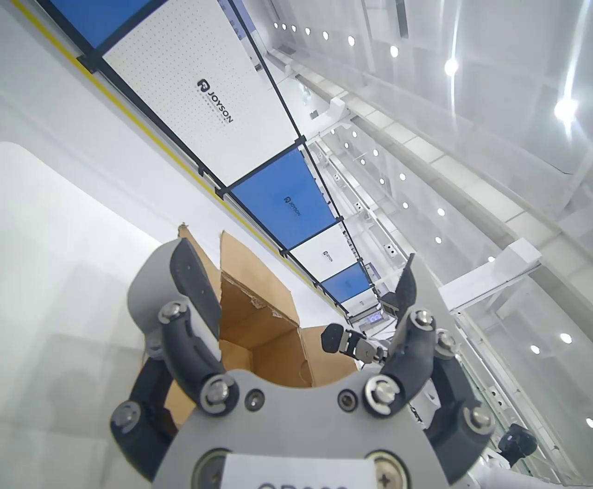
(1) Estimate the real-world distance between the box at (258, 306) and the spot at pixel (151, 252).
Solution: 0.27 m.
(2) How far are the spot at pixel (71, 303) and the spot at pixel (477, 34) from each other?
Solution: 7.70 m.
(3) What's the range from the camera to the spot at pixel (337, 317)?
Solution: 4.98 m.
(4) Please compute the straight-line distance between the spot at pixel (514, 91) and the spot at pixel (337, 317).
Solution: 6.50 m.
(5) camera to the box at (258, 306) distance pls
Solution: 0.50 m.
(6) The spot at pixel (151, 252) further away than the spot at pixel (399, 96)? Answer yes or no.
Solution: No.
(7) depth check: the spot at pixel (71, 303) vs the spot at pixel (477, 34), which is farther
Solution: The spot at pixel (477, 34).
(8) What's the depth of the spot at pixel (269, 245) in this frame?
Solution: 3.25 m.
